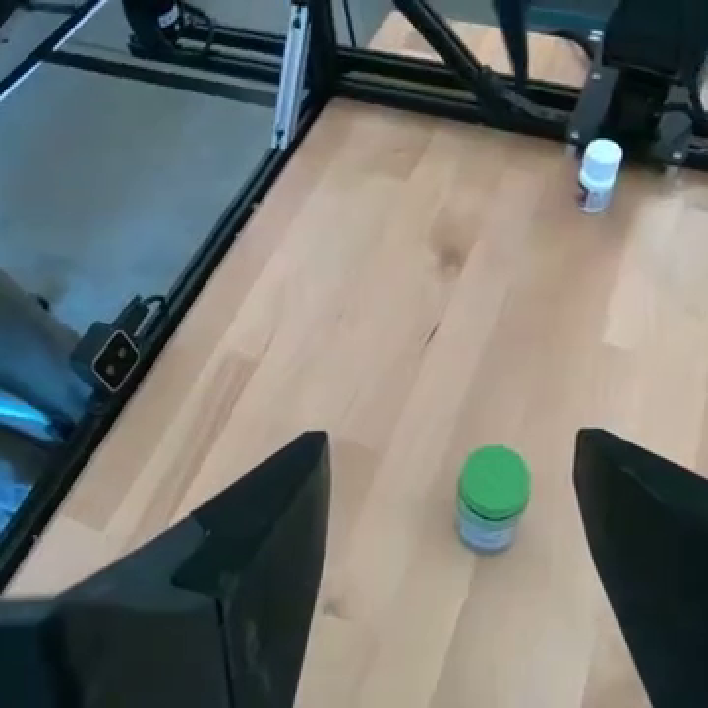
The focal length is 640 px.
With fake shallow focus locked on the nearest part of the scene, which of the green cap at (494, 484) or the white-capped white bottle at (604, 154) would look softer?
The white-capped white bottle.

First claim: the white-capped white bottle at (604, 154) is not nearer the camera than the green cap at (494, 484). Second claim: the green cap at (494, 484) is not nearer the camera than the white-capped white bottle at (604, 154). Which is mistaken, the second claim or the first claim?
The second claim.

On a slide of this picture viewed from its reverse side, which way from the white-capped white bottle at (604, 154) is the green cap at (494, 484), left or right?
Right.

Counting sideways only, which of the white-capped white bottle at (604, 154) or the green cap at (494, 484) sits farther from the left side of the frame?
The white-capped white bottle.

If this picture were rotated 90 degrees counterclockwise, which of the white-capped white bottle at (604, 154) or the green cap at (494, 484) would be further left?
The white-capped white bottle.

